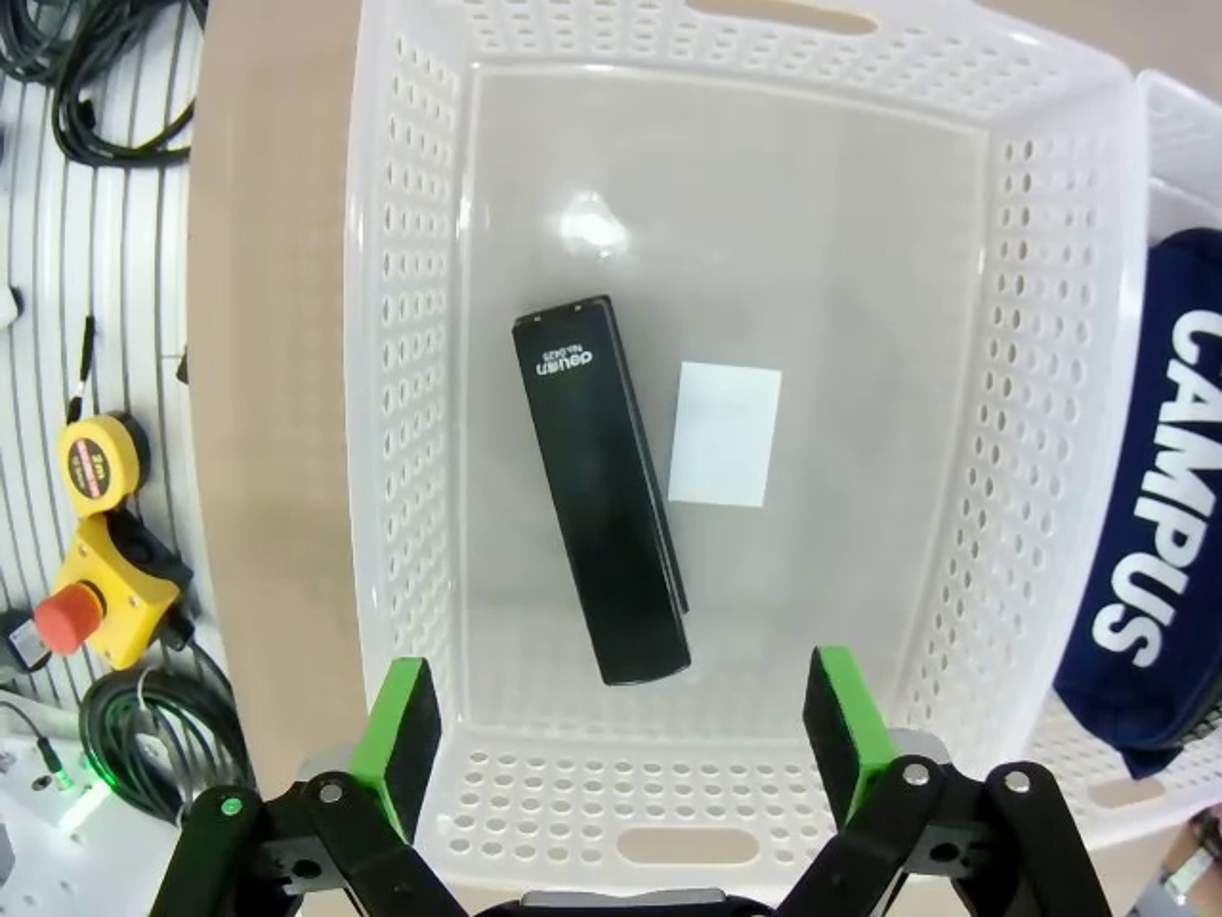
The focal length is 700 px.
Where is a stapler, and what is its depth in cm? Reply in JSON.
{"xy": [602, 512], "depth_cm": 19.9}
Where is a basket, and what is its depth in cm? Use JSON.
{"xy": [411, 383], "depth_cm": 19.8}
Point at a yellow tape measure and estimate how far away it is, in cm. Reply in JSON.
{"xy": [102, 461], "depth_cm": 34.6}
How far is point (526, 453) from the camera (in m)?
0.245
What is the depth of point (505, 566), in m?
0.258
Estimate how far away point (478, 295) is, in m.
0.229
